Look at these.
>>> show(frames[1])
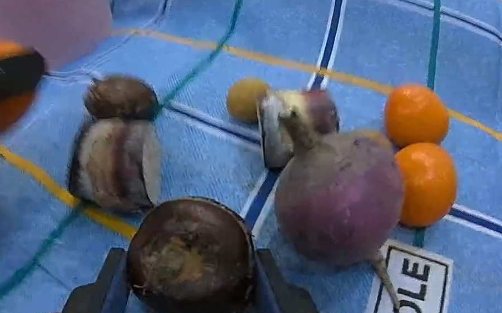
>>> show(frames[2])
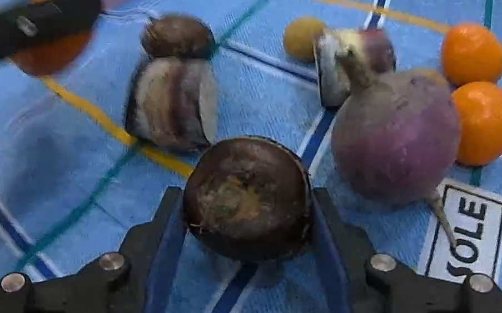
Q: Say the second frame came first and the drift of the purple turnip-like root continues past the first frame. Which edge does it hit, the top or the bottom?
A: the bottom
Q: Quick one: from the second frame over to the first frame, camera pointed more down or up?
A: up
